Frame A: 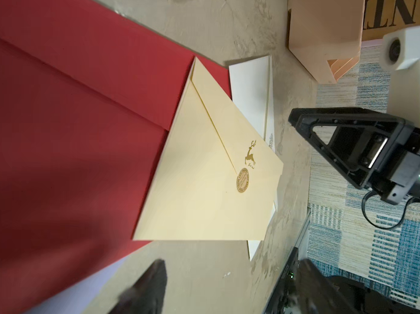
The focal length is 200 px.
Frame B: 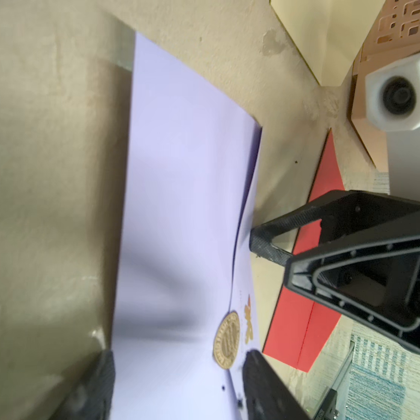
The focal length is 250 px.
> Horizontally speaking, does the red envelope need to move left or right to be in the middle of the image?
left
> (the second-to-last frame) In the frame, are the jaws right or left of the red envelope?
right
